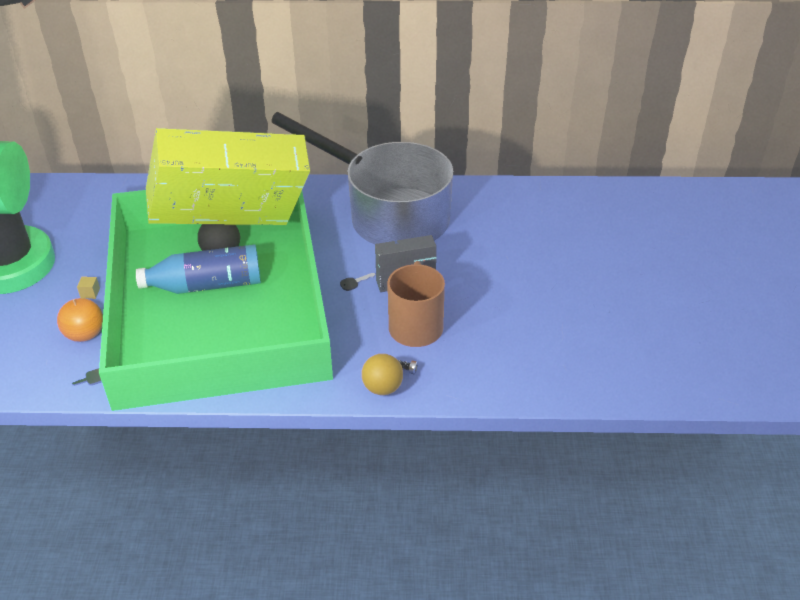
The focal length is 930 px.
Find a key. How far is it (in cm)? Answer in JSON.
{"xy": [353, 282], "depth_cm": 143.4}
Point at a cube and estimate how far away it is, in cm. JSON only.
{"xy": [88, 287], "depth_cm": 140.1}
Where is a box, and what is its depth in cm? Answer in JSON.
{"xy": [402, 256], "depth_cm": 138.3}
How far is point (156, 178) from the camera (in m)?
1.299
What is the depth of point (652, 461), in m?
2.349
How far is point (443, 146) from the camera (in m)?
1.853
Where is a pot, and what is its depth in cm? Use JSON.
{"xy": [390, 182], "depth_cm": 160.5}
